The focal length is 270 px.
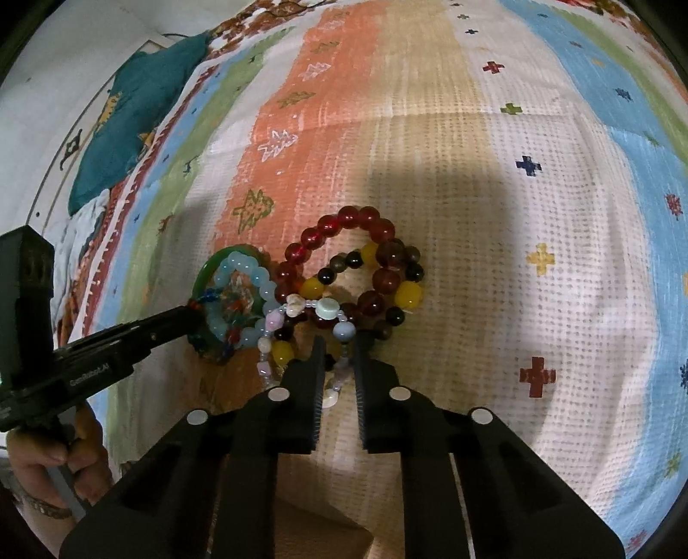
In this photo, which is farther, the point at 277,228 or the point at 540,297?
the point at 277,228

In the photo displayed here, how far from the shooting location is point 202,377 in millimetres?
163

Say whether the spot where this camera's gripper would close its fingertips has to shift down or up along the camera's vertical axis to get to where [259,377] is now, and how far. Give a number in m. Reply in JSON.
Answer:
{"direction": "down", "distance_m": 0.021}

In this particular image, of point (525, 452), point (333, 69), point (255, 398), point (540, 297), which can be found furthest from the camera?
point (333, 69)

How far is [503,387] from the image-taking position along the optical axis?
0.097 m

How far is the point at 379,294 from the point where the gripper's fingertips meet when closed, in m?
0.035

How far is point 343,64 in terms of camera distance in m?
0.215

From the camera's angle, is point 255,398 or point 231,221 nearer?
point 255,398

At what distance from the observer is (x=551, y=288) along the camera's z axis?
0.098 meters

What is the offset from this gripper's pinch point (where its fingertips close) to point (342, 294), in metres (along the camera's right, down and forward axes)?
(-0.001, -0.030, 0.013)

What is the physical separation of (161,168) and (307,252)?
355mm

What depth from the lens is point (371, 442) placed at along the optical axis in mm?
64

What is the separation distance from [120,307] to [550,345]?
41.7 cm

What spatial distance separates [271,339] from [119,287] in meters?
0.299

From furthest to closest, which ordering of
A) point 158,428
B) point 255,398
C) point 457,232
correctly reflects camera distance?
point 158,428
point 457,232
point 255,398

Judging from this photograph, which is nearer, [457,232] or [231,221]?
[457,232]

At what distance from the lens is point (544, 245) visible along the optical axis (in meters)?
0.104

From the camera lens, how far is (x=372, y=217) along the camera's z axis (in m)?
0.136

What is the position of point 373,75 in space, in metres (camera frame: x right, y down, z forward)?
(0.028, -0.193, 0.191)

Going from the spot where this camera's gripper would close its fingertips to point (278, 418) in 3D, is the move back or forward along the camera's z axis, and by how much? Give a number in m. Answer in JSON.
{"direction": "back", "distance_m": 0.061}

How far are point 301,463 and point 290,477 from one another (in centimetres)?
1.4

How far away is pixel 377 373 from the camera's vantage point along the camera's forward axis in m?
0.090

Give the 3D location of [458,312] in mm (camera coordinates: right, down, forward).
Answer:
(54, 15, 116)

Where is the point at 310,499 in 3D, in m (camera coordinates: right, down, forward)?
(-0.019, 0.123, 0.112)

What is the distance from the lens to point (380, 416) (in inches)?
2.76

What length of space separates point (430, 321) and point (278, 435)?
3.37 inches
